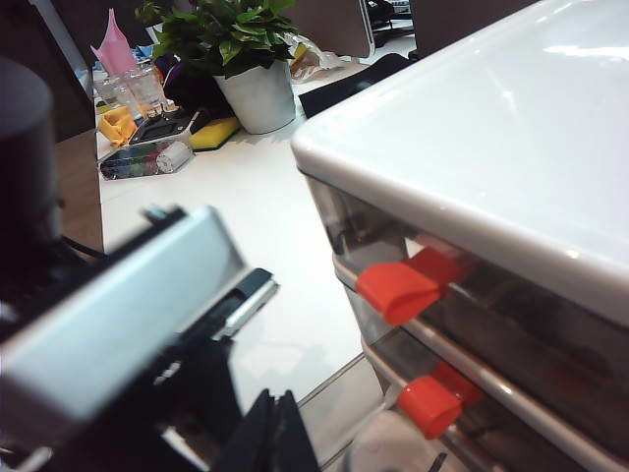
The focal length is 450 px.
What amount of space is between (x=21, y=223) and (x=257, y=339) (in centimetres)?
28.9

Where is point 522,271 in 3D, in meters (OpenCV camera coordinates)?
(0.037, 0.007, 0.082)

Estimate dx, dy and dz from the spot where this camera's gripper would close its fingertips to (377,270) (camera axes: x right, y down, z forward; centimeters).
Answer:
(2.4, -2.8, 2.0)

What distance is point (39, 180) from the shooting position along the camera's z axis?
0.171 m

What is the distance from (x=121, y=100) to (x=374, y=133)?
1.349 metres

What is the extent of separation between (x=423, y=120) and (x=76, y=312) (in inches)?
3.99

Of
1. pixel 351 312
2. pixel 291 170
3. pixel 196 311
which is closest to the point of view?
pixel 196 311

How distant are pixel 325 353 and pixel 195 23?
692mm

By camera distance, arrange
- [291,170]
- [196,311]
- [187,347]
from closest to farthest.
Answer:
[196,311], [187,347], [291,170]

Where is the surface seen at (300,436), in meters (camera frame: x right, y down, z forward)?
(-0.004, 0.037, 0.082)

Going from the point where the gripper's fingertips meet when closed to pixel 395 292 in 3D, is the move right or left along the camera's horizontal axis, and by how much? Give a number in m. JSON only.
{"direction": "right", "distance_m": 0.027}

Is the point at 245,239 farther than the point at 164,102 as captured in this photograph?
No

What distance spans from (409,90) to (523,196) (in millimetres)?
74

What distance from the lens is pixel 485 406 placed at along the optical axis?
0.123 meters

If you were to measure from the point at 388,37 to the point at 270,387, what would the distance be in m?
1.106

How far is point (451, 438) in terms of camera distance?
15.3 centimetres

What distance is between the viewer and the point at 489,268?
92 mm

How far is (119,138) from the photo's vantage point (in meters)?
1.194

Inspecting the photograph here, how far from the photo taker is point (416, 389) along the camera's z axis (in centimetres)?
13.7

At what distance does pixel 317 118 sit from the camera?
15.0 cm

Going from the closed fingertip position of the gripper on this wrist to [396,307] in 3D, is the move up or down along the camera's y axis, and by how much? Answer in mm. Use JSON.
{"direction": "up", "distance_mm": 20}

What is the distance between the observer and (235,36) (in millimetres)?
785

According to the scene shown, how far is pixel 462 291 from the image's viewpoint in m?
0.107

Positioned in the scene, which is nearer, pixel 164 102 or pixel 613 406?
pixel 613 406

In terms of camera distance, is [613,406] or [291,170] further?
[291,170]

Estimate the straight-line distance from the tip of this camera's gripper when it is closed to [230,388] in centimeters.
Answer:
10.1

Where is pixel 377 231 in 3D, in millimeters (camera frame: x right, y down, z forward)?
(16, -1, 127)
